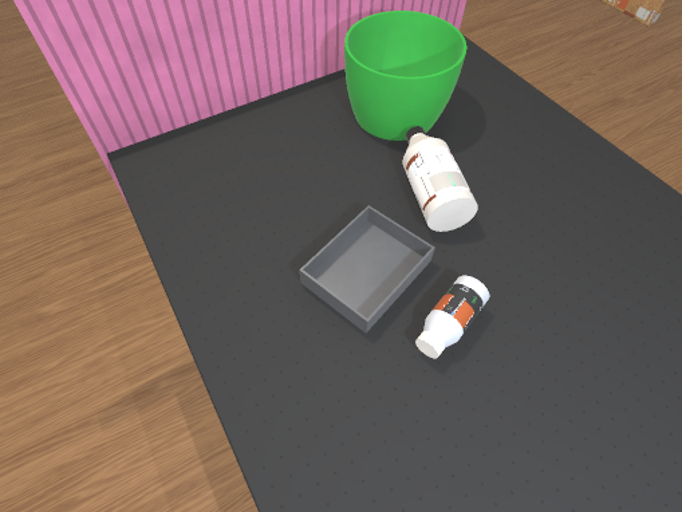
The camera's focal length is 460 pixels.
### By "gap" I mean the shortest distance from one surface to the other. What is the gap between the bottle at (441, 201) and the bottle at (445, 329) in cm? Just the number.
9

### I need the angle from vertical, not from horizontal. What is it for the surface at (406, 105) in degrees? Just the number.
6

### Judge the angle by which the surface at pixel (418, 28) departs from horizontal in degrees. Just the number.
88

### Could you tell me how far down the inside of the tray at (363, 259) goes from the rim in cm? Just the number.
3

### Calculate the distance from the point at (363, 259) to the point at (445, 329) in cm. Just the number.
15

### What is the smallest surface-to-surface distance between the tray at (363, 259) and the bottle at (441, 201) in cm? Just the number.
3

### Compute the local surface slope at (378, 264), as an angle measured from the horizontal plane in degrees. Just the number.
0

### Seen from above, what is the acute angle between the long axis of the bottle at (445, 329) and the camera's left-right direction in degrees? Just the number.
51

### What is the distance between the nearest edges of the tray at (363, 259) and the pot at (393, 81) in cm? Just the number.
16

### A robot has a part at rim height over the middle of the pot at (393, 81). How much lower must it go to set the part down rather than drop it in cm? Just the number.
13

